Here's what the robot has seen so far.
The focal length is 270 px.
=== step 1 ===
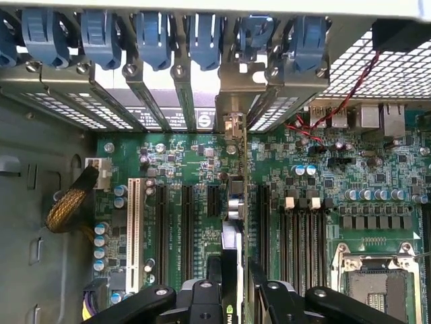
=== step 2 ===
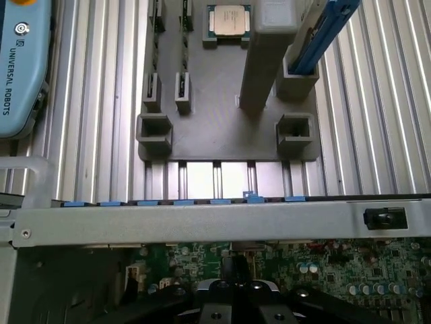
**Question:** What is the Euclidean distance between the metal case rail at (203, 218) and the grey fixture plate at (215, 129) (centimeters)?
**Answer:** The metal case rail at (203, 218) and the grey fixture plate at (215, 129) sit about 20.1 centimetres from each other.

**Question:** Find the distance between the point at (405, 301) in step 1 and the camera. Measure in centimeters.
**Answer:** Looking through the camera, the point at (405, 301) in step 1 is about 21.8 centimetres away.

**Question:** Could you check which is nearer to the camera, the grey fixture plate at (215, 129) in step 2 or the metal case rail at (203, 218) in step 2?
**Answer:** Between the grey fixture plate at (215, 129) in step 2 and the metal case rail at (203, 218) in step 2, the lens is nearest to the metal case rail.

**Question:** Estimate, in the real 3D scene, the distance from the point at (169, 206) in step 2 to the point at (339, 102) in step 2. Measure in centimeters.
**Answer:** The point at (169, 206) in step 2 and the point at (339, 102) in step 2 sit about 28.4 centimetres from each other.

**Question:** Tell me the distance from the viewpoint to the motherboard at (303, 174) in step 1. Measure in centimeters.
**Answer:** The distance from the camera to the motherboard at (303, 174) in step 1 is 22.4 centimetres.

